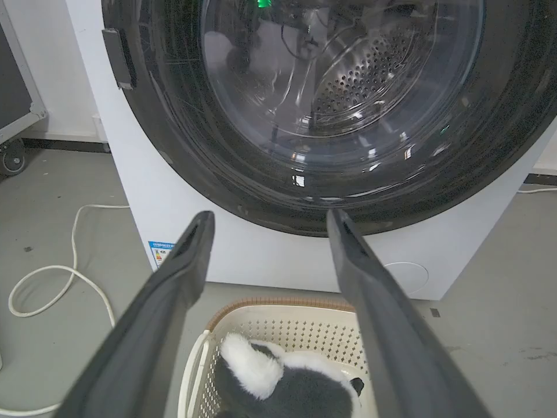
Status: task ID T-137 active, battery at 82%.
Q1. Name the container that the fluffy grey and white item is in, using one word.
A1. Basket

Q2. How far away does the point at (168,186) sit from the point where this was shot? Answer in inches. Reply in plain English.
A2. Roughly 17.3in from the viewpoint.

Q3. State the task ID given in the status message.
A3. T-137

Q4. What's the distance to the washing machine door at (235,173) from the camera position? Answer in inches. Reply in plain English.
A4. The depth is 15.0in.

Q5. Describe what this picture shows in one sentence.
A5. Two dark gripper fingers point toward a white front-loading washing machine with a closed round door, with a cream basket holding a fluffy grey and white item on the grey floor in front of it.

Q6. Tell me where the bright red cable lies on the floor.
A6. The cable is white, on the left.

